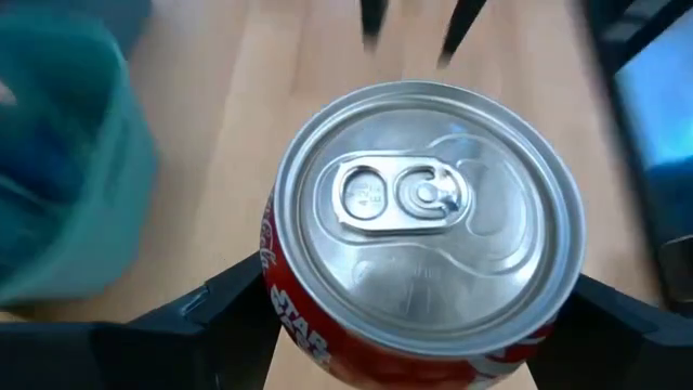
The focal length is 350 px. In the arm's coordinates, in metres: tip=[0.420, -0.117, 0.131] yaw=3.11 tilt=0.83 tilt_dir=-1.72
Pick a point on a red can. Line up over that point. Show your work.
Red can: at (422, 237)
Going straight down, the gripper lands at: (382, 259)
Offset right in the image ~ -0.002 m
Offset up in the image ~ -0.009 m (as if seen from straight overhead; perspective puts the point's pixel above the landing spot)
Image right, in the arm's axes = (cos(yaw), sin(yaw)) = (cos(3.11), sin(3.11)) = (-1.000, 0.032)
Image up, in the arm's axes = (-sin(yaw), cos(yaw)) = (-0.032, -1.000)
Move = offset right * image right + offset up * image up = -0.002 * (-1.000, 0.032) + (-0.009) * (-0.032, -1.000) = (0.002, 0.009) m
New position = tip + move = (0.420, -0.117) + (0.002, 0.009) = (0.422, -0.108) m
Length of the move = sqrt(0.002**2 + 0.009**2) = 0.009 m
Lined up to begin with (within 0.02 m)? 0.009 < 0.02, so yes
